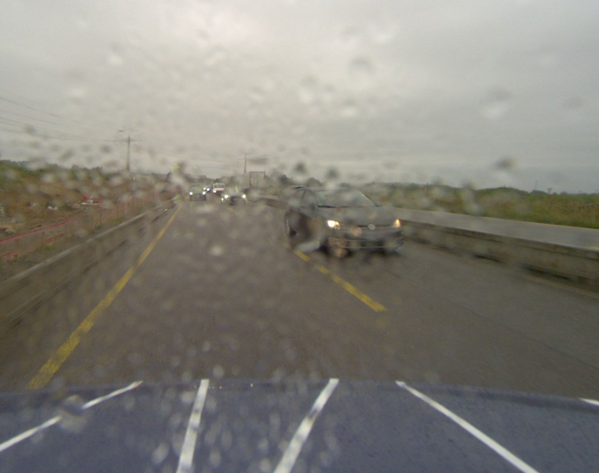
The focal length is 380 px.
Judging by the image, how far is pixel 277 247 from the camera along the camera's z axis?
32.7 feet

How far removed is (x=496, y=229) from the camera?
14.9 meters

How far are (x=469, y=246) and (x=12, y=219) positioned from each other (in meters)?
56.2

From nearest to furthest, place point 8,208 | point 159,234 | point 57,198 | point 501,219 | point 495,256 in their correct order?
point 495,256
point 159,234
point 501,219
point 8,208
point 57,198

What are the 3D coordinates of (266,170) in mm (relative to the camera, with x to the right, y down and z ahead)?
(-6011, -10908, 63478)

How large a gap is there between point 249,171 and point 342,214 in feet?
191

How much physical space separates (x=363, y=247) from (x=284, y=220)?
2.48 meters

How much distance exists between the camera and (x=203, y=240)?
11133 millimetres

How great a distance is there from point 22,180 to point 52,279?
72358mm

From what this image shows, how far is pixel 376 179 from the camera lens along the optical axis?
32169 mm

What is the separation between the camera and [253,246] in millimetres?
10177

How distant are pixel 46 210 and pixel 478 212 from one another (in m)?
55.5

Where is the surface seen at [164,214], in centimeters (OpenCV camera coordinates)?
(-767, -111, 2029)

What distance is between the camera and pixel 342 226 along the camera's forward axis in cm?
942

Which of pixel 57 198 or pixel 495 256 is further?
pixel 57 198

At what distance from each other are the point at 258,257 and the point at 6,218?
173 feet

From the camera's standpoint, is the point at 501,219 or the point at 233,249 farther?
the point at 501,219

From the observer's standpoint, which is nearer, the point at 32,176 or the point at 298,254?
the point at 298,254

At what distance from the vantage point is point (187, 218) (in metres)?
18.2

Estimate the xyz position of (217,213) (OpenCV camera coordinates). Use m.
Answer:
(-4.80, -1.25, 21.34)

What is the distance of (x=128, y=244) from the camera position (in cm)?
1003

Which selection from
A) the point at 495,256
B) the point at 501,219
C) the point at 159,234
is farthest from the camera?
the point at 501,219

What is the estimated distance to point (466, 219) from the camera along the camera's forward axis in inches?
732
